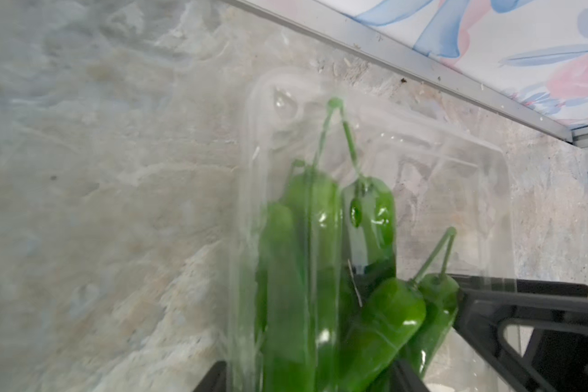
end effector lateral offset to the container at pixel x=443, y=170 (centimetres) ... 10.3 to the right
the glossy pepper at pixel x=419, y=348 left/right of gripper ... right
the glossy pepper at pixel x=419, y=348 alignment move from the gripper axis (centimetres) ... 4.5 to the right; 2.1 down
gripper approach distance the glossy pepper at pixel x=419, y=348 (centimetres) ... 2.5
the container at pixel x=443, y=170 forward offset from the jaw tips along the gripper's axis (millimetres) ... 159
